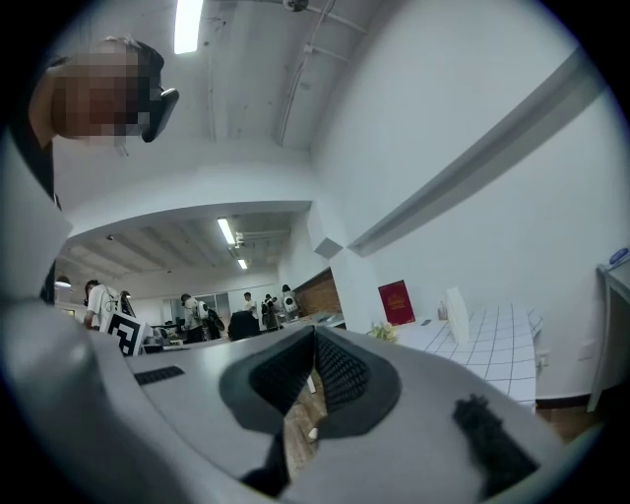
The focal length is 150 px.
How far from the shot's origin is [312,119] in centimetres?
151.3

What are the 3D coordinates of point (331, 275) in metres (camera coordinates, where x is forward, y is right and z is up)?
(2.223, 0.203, -0.351)

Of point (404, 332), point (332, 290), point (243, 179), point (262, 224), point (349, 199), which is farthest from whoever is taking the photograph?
point (262, 224)

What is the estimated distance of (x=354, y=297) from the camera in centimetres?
139.4

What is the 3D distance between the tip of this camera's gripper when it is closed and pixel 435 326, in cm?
84.3

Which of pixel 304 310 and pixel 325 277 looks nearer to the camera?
pixel 325 277

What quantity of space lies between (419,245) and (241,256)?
200.78 inches

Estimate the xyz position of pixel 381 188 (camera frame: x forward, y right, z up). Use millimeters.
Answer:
(959, 451, 451)

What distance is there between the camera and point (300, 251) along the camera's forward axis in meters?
3.055

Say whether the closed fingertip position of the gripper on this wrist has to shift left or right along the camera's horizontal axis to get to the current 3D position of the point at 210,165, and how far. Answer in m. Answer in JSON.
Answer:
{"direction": "left", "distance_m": 1.250}

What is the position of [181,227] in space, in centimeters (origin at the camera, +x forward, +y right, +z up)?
(294.7, -343.9, 61.1)

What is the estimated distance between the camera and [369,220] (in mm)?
1121

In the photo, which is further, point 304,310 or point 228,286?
point 228,286

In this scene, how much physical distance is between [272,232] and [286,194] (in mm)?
1985

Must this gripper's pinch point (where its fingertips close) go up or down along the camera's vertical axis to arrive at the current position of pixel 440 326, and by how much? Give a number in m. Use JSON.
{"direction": "down", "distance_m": 0.315}

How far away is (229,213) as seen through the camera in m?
1.494

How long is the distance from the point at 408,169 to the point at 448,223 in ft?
1.322

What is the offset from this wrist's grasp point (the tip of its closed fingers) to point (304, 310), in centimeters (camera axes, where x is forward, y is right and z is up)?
(362.4, -33.9, -148.4)

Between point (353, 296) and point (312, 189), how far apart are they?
131.8 centimetres

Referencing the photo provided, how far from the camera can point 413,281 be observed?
976 mm

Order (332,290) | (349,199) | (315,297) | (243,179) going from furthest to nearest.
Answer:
(315,297), (332,290), (243,179), (349,199)

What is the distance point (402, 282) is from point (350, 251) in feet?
2.251

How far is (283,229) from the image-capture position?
3585 mm

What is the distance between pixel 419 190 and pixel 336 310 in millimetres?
1973

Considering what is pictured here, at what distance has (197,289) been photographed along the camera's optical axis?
193.13 inches

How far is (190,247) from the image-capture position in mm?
3943

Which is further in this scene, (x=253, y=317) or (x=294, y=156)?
(x=253, y=317)
